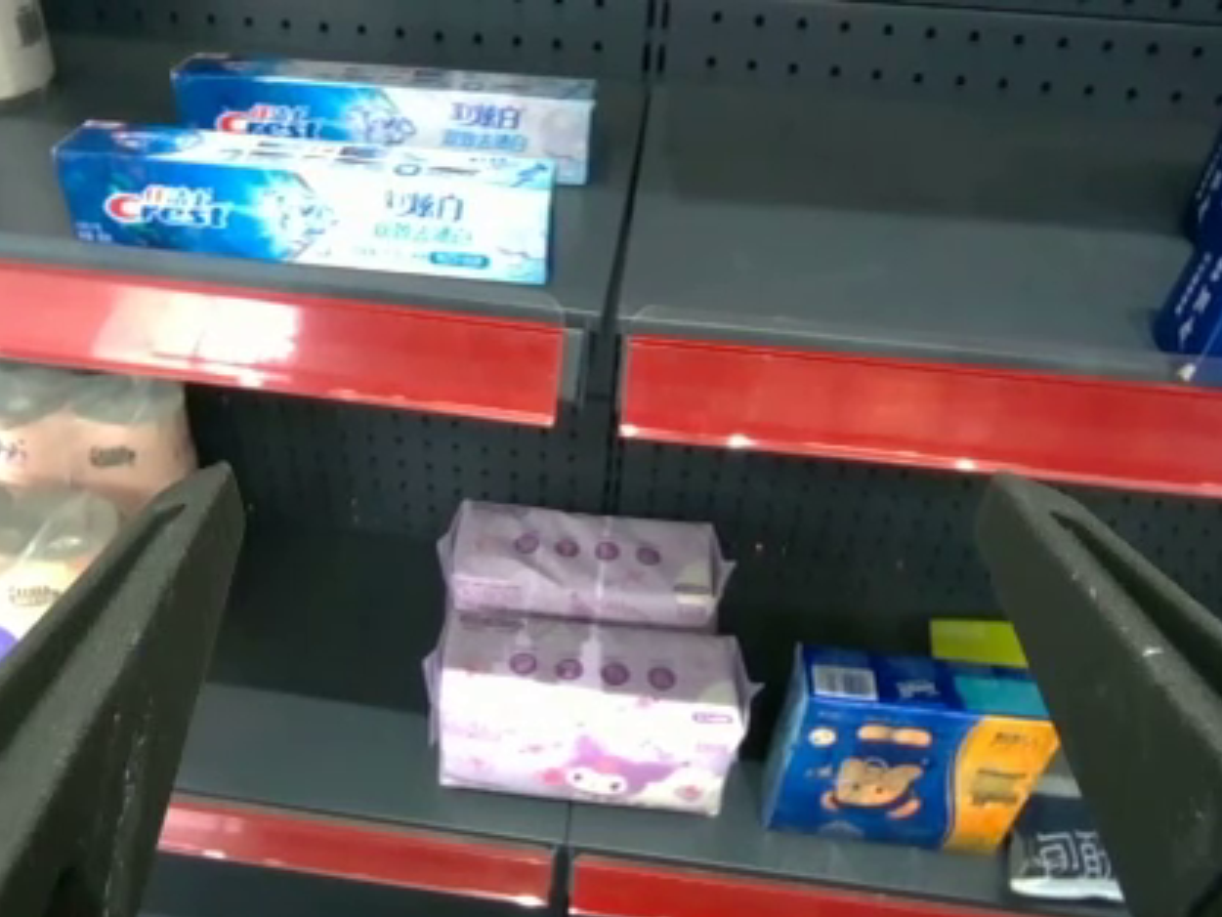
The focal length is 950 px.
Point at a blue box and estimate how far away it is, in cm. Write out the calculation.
Position in the image: (912, 742)
Edges: (777, 735), (1045, 765)
Apparent span = √((1045 - 777)² + (765 - 735)²) = 270 px
Physical span ≈ 16.5 cm
Depth = focal length × physical span / apparent span = 950 × 16.5 / 270 = 58.1 cm
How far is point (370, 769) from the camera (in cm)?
67.5
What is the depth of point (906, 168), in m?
0.49
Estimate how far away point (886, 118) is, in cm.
54.4
